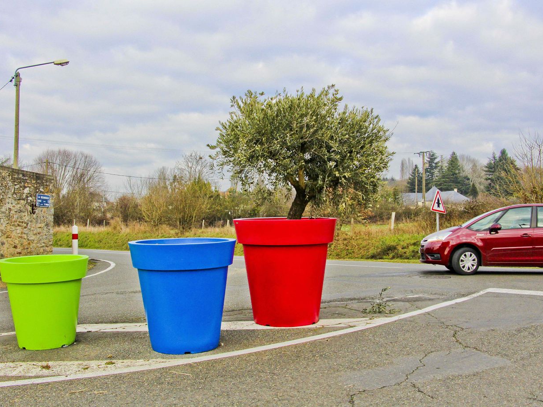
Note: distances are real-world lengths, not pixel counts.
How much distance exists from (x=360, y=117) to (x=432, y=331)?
2705 millimetres

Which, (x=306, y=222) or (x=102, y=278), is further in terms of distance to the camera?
(x=102, y=278)

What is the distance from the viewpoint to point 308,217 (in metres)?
6.84

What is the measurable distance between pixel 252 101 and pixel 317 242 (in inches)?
82.2

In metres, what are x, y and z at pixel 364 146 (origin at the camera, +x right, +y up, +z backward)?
(1.17, 0.72, -5.88)

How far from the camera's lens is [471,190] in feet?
235

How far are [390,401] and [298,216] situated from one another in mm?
3427

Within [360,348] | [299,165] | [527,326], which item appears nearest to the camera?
[360,348]

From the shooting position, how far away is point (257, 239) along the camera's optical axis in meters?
4.84

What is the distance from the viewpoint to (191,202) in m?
32.5

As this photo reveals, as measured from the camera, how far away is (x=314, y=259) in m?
4.89

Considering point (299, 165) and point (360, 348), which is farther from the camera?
point (299, 165)

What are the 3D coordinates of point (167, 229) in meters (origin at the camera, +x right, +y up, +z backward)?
(-7.20, -1.80, -33.03)

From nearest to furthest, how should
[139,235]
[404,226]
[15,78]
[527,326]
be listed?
[527,326] → [15,78] → [404,226] → [139,235]

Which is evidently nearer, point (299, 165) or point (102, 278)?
point (299, 165)

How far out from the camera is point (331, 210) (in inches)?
255

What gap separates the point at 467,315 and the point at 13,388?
467 centimetres

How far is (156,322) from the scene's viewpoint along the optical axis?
161 inches

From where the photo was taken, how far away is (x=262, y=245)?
4.82m

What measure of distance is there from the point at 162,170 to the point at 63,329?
1742 inches

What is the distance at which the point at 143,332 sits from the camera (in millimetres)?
4916

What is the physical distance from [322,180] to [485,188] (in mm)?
70169

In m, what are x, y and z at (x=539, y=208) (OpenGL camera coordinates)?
(5.84, -0.11, -10.13)
